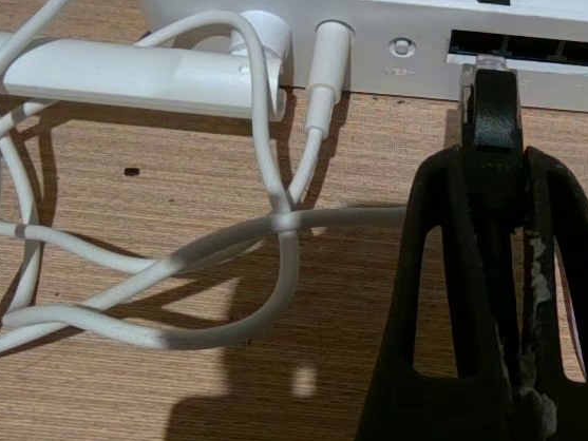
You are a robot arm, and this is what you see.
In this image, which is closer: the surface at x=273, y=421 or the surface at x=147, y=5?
surface at x=273, y=421
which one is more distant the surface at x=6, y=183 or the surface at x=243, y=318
surface at x=6, y=183
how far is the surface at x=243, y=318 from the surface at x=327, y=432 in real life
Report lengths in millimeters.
31
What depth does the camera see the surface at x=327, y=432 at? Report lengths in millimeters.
138
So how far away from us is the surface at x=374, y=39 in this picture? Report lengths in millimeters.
162
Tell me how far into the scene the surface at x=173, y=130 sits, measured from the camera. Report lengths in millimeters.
180
